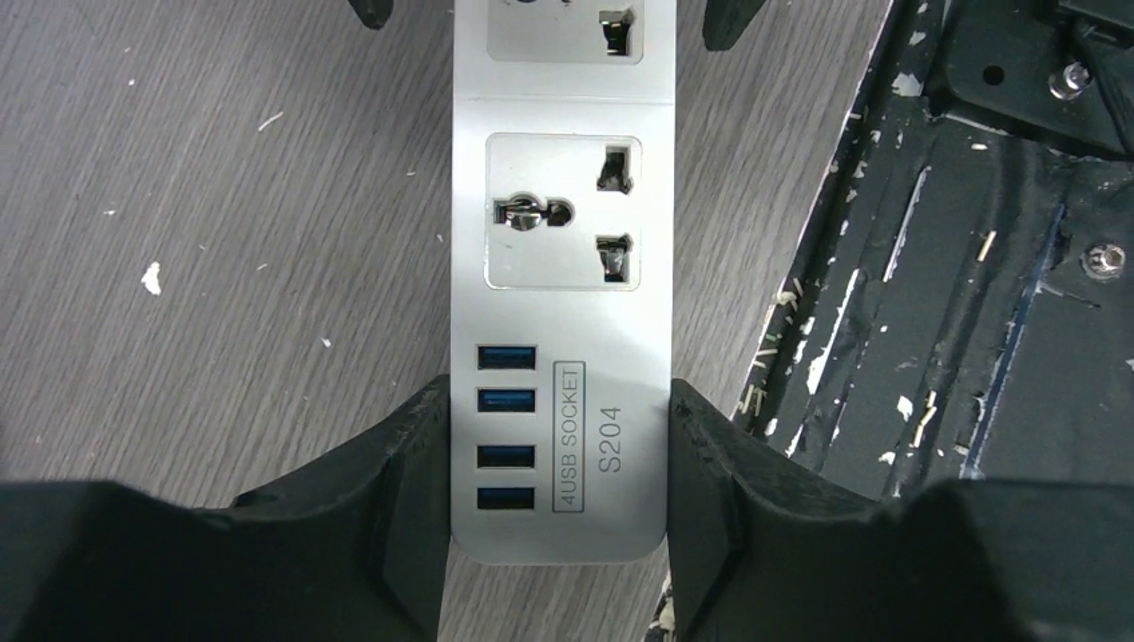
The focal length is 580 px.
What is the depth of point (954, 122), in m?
0.181
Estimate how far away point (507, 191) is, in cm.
12.2
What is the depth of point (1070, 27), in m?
0.173
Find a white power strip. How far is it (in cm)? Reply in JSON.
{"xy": [564, 80], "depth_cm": 12.2}
